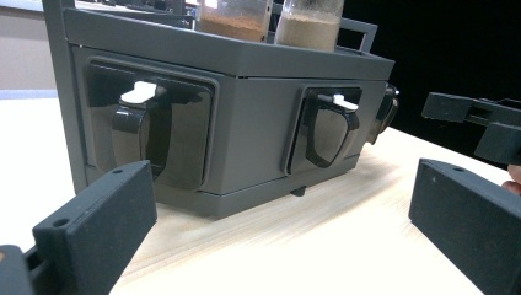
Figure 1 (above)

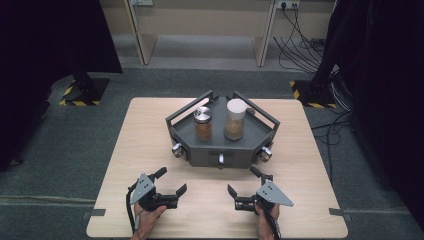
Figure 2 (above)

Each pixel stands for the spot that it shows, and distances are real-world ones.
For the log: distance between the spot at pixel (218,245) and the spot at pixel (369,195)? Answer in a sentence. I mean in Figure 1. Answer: Measured point to point, the spot at pixel (218,245) and the spot at pixel (369,195) are 0.160 metres apart.
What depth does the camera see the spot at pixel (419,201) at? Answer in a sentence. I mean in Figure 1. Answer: The estimated depth of the spot at pixel (419,201) from the camera is 0.095 metres.
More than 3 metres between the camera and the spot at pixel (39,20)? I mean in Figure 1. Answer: nope
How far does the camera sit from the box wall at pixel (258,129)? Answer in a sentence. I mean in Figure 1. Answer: The camera is separated from the box wall at pixel (258,129) by 0.165 metres.
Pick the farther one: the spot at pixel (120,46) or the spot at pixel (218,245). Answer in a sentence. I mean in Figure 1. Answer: Given the spot at pixel (120,46) and the spot at pixel (218,245), the farther one from the lens is the spot at pixel (218,245).
